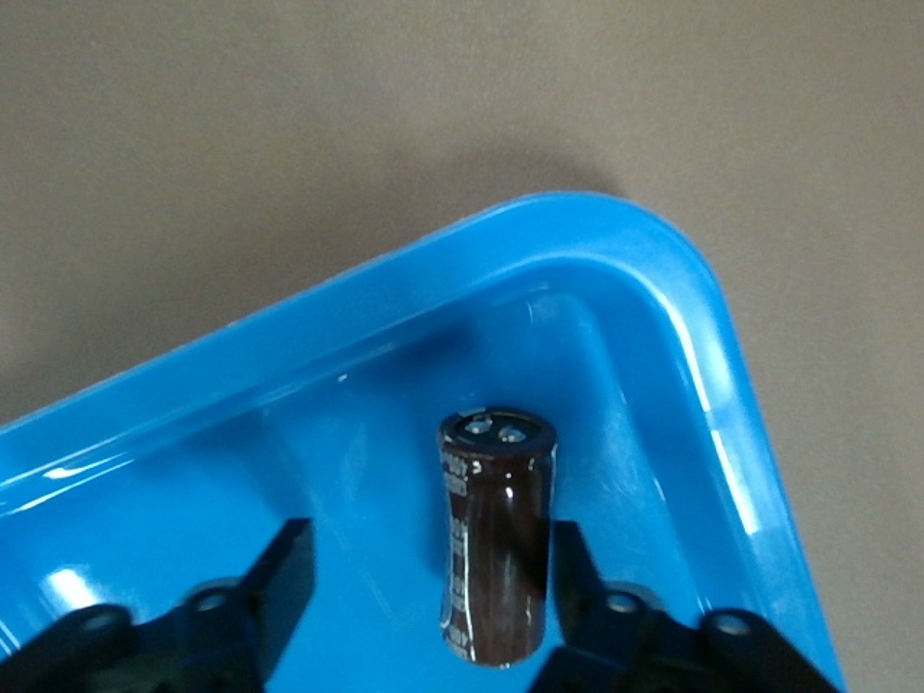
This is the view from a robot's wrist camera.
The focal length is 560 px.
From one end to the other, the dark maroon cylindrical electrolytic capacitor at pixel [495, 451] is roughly 0.07 meters.
